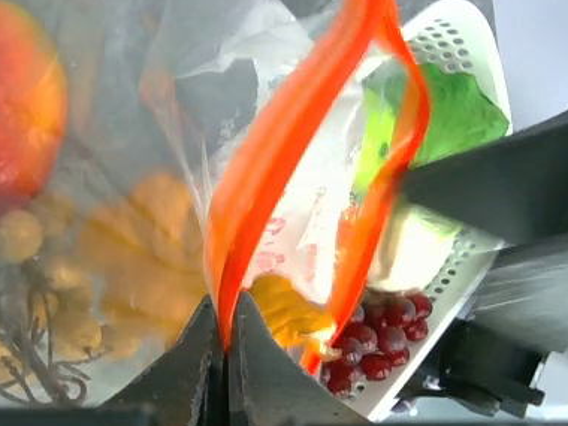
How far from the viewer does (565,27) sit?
24.97 inches

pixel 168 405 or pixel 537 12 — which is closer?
pixel 168 405

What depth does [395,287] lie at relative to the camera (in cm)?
45.7

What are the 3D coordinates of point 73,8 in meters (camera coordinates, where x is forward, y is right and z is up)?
(0.317, -0.116, 0.113)

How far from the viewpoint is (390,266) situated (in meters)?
0.445

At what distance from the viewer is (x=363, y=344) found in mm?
422

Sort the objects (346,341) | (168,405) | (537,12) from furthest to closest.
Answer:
1. (537,12)
2. (346,341)
3. (168,405)

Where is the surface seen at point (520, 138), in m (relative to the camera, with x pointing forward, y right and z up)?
(0.223, 0.086, 0.027)

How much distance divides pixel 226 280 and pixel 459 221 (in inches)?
5.14

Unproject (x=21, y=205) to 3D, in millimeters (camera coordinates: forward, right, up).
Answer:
(275, -127, 4)

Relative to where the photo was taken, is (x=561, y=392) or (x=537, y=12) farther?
(x=537, y=12)

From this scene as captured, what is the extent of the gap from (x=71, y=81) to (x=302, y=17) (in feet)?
0.677

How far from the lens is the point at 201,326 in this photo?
11.9 cm

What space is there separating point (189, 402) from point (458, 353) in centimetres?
47.4

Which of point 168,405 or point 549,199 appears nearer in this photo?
point 168,405

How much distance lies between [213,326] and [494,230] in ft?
0.476

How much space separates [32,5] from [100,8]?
1.60 inches

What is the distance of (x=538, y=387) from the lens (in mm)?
479

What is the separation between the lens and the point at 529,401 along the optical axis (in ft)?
1.558

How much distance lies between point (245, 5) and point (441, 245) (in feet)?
0.751

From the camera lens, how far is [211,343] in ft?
0.360

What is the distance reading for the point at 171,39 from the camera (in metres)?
0.357

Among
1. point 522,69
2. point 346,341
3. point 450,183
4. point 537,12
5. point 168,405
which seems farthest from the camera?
point 522,69
